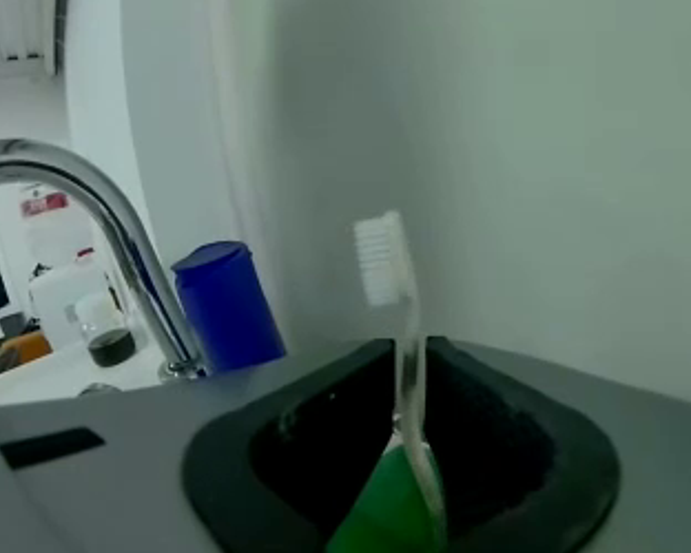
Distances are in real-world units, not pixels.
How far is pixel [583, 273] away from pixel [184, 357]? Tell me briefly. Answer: About 285 mm apart.
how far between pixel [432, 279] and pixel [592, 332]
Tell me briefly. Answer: My estimate is 153 mm.
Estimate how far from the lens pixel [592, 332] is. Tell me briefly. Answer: Looks like 236 mm.
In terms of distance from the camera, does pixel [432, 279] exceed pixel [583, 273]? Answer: yes
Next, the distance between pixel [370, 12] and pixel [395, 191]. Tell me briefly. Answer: It comes to 180 mm.
